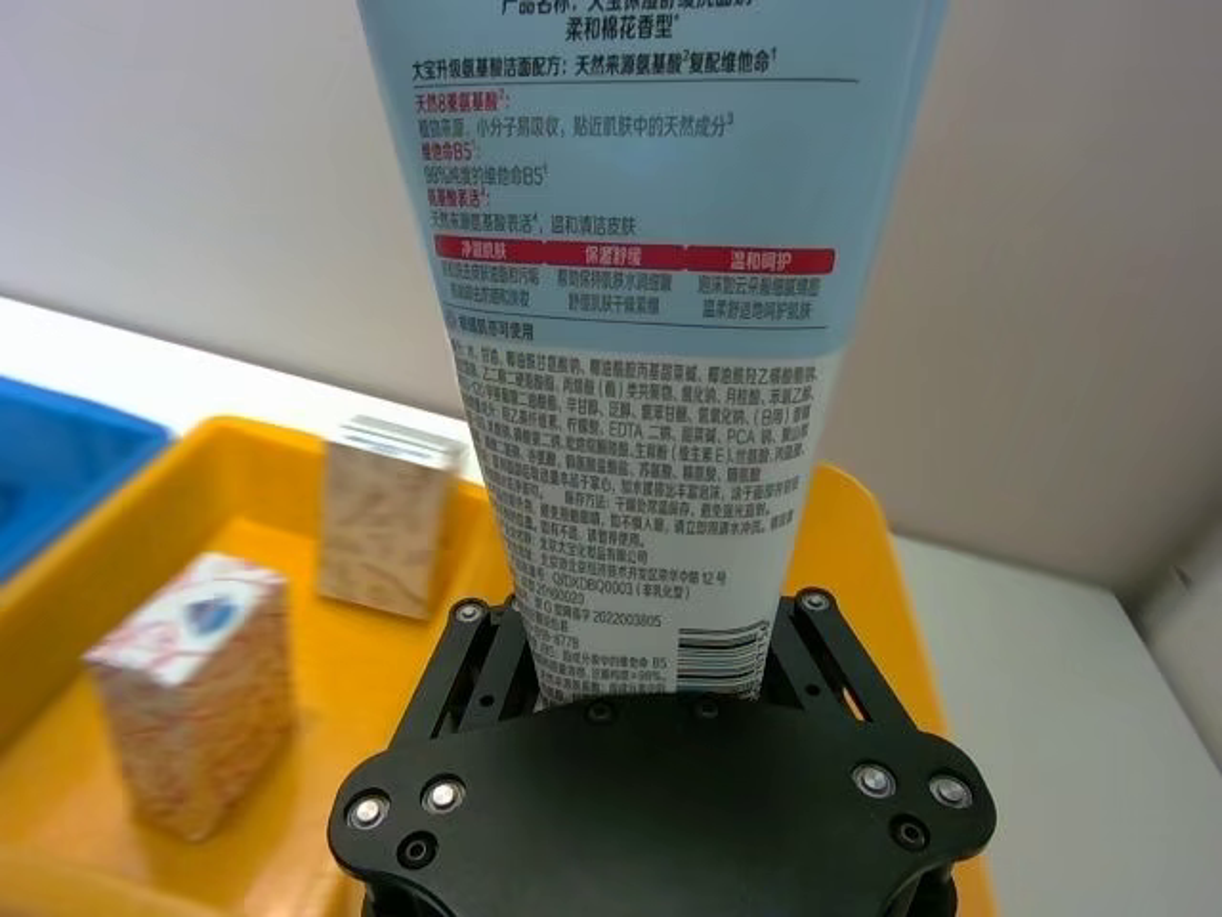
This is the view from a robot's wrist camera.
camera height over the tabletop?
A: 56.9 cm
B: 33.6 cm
B: 33.6 cm
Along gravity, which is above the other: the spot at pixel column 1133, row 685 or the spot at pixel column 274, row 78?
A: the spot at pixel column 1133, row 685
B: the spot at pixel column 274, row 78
B: the spot at pixel column 274, row 78
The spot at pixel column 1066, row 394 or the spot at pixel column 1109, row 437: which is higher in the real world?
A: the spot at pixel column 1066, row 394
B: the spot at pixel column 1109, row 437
A: the spot at pixel column 1066, row 394
